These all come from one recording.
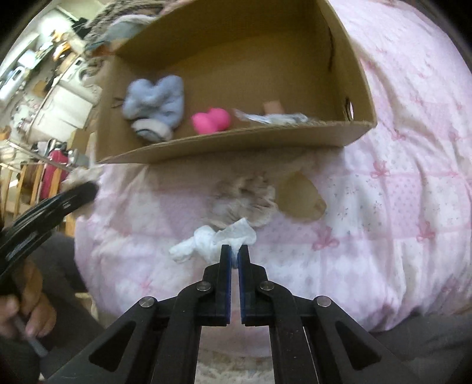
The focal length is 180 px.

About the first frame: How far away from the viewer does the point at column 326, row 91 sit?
159 mm
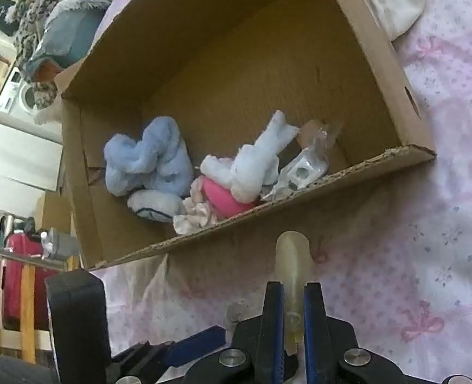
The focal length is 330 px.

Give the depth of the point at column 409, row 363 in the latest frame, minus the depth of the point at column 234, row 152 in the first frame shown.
-63 mm
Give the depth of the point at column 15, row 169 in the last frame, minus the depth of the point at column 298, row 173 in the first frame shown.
2141 mm
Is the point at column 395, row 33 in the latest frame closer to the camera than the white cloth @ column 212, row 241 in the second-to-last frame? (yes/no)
no
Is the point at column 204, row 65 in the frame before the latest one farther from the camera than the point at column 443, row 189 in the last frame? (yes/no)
yes
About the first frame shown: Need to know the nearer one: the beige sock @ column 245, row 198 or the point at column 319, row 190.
the point at column 319, row 190
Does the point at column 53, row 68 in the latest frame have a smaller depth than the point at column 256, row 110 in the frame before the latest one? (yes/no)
no
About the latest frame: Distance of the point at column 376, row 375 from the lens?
64 mm
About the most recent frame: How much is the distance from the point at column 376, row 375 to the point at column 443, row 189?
139 mm
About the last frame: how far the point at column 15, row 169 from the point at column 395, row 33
2854 mm
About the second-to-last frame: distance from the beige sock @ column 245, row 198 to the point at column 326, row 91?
158 mm
